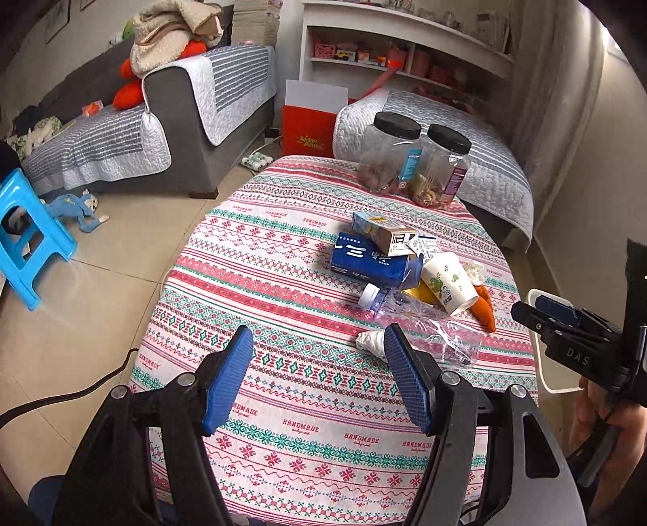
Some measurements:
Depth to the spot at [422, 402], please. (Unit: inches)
The spot at [422, 402] sits about 2.7 in away.

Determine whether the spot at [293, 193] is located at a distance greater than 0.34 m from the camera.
Yes.

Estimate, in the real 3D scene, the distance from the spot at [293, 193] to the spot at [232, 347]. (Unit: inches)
It's about 16.0 in.

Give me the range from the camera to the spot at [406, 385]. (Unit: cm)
Maybe 8.6 cm.

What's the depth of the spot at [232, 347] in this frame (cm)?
Estimated at 9.7 cm.

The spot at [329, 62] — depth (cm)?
It's 97.6 cm away.

